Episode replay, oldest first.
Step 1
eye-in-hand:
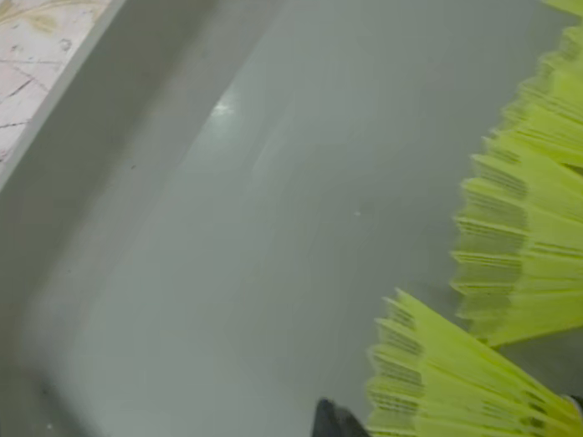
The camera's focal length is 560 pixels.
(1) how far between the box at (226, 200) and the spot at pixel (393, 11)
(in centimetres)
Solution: ~11.9 centimeters.
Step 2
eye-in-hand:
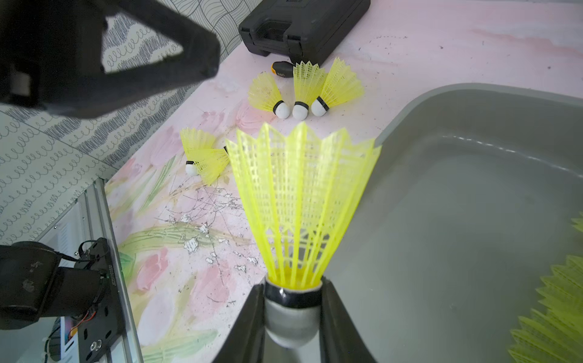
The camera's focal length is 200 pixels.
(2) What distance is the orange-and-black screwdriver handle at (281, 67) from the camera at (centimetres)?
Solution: ~40.5 centimeters.
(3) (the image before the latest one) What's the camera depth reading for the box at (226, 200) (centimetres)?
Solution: ~27.0 centimeters.
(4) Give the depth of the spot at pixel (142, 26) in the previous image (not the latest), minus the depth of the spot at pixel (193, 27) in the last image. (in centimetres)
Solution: 17.1 centimeters.
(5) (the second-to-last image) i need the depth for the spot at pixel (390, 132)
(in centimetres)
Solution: ~26.6 centimeters.
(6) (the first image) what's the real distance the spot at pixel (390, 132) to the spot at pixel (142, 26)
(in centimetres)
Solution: ~12.4 centimeters.
